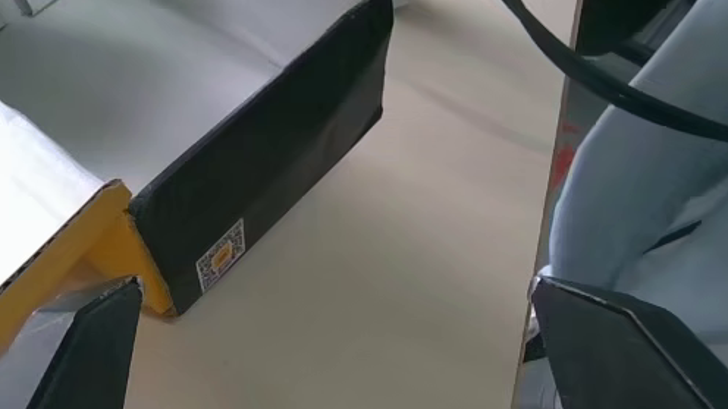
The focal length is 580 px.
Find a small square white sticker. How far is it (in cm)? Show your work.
Pixel: (220, 254)
Endpoints: (198, 279), (244, 233)
Size in the image = √((244 − 198)² + (279 − 233)²) = 65 px
Actual size ≈ 2.3 cm
Distance from the camera = focal length × actual size / size in the image = 580 × 2.3 / 65 = 20.5 cm
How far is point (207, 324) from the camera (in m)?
0.196
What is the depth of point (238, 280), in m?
0.209
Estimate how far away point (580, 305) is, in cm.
9.0
